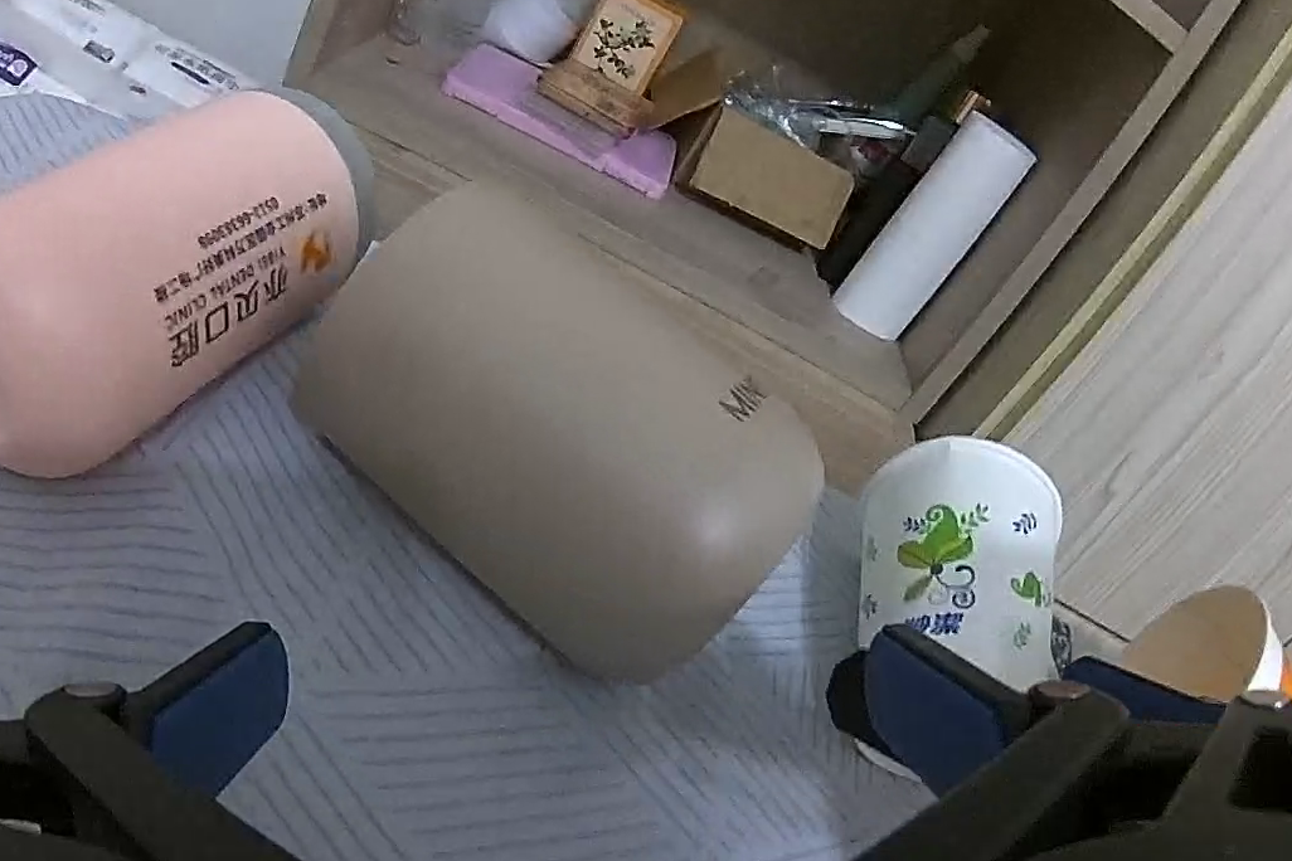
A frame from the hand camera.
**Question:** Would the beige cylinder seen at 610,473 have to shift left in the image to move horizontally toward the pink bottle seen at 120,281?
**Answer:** yes

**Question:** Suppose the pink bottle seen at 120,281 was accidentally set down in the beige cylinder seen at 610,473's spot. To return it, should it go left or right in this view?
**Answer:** left

